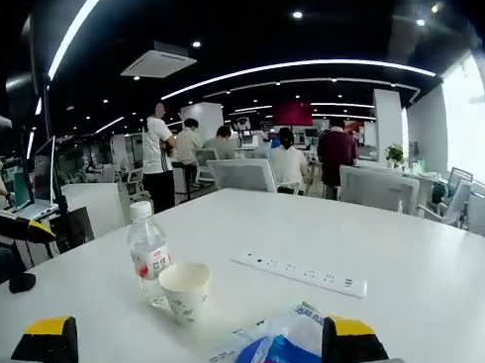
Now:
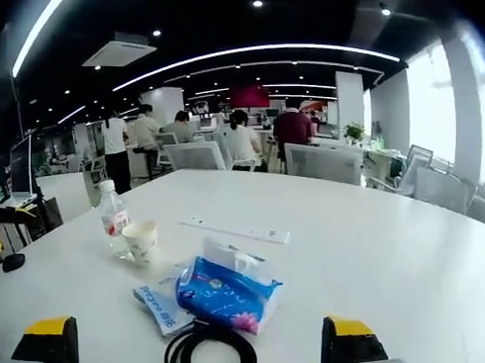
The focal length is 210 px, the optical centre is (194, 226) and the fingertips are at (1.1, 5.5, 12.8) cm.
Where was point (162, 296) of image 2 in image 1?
out of view
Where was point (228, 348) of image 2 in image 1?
out of view
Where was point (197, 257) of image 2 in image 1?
[276, 336]
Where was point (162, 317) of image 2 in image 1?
out of view
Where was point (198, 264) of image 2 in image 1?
[276, 346]
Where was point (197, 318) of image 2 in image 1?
out of view
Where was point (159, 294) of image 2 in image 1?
out of view
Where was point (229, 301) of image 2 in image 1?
out of view
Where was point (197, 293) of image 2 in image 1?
out of view
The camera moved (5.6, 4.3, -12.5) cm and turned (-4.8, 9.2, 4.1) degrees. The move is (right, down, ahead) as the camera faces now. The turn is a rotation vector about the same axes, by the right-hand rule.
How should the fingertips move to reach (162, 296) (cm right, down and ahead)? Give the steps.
Same point in image 1: out of view, so can't triangulate
Depth by eye ≈ 32.7 cm
Right of the camera ≈ -5.2 cm
Down from the camera ≈ 11.3 cm
Offset = (right, down, depth) - fingertips = (-5.2, 11.3, 32.7) - (1.1, 5.5, 12.8) = (-6.3, 5.8, 19.9) cm
Would the fingertips close on that exact spot? no
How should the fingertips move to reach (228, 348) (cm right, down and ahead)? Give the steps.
Same point in image 1: out of view, so can't triangulate
Depth by eye ≈ 24.9 cm
Right of the camera ≈ 4.6 cm
Down from the camera ≈ 16.6 cm
Offset = (right, down, depth) - fingertips = (4.6, 16.6, 24.9) - (1.1, 5.5, 12.8) = (3.5, 11.1, 12.1) cm
Would the fingertips close on that exact spot? no
